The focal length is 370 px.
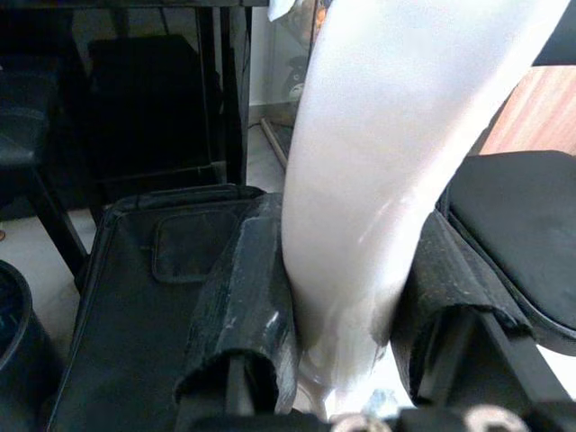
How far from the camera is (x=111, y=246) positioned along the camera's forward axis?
0.614 m

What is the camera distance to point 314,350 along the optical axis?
6.9cm

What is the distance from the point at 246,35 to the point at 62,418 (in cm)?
61.7

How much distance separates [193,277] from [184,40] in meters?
0.532

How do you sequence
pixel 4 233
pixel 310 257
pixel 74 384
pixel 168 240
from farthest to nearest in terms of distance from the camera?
1. pixel 4 233
2. pixel 168 240
3. pixel 74 384
4. pixel 310 257

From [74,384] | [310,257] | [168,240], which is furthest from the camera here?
[168,240]

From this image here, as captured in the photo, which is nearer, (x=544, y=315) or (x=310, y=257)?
(x=310, y=257)

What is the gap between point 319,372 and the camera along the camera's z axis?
0.073 m

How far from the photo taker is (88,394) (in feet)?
1.452

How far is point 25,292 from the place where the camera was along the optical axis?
523 millimetres

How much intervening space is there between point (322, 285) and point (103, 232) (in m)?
0.663

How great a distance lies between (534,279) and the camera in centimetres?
51.4

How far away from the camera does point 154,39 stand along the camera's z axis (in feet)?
2.570

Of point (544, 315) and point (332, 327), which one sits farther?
point (544, 315)

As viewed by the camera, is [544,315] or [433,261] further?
[544,315]

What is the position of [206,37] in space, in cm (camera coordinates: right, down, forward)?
(-17.9, -38.2, 78.7)

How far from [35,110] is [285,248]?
1.929 feet

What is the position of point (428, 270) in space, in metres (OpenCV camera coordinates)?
(0.023, 0.010, 0.060)

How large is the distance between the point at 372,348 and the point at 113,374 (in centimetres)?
49.4

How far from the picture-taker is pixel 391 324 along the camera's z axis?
6.7 centimetres

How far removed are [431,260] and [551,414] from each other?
41 millimetres

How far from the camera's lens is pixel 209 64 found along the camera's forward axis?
833mm

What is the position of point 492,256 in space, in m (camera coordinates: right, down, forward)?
(0.308, 0.066, 0.547)
